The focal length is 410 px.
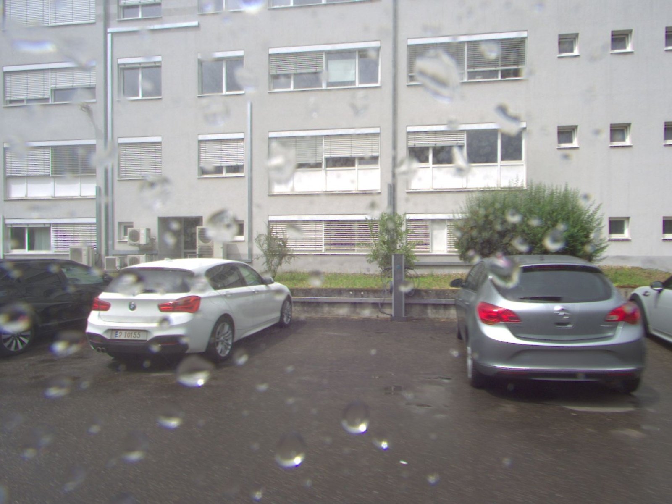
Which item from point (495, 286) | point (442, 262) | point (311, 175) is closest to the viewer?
point (495, 286)

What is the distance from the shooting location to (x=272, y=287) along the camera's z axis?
7936 mm

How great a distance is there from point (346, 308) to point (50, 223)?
48.3ft

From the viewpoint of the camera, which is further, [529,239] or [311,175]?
[311,175]

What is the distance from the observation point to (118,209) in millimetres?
17217

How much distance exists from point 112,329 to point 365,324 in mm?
4809

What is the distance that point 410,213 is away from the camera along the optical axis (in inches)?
590

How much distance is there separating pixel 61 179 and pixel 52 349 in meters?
13.8

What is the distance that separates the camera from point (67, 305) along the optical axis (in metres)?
5.51

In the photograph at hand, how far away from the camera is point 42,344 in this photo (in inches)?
286

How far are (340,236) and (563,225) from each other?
1077 cm

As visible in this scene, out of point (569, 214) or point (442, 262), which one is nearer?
point (569, 214)

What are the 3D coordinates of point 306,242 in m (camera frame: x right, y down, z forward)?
(-1.10, -0.32, 15.78)

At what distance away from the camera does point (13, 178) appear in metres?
18.3

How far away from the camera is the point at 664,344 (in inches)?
254

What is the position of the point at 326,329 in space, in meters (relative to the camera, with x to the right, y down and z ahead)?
(-0.17, 1.49, 8.25)

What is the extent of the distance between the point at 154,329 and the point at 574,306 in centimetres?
487

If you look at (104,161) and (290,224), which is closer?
(290,224)

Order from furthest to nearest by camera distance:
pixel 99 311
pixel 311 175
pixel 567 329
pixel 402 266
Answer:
1. pixel 311 175
2. pixel 402 266
3. pixel 99 311
4. pixel 567 329

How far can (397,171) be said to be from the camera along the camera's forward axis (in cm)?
1505

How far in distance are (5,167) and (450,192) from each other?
1824 cm

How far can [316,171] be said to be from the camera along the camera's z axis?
1584cm

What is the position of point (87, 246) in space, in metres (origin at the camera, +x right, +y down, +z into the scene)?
(-9.86, -0.19, 16.94)
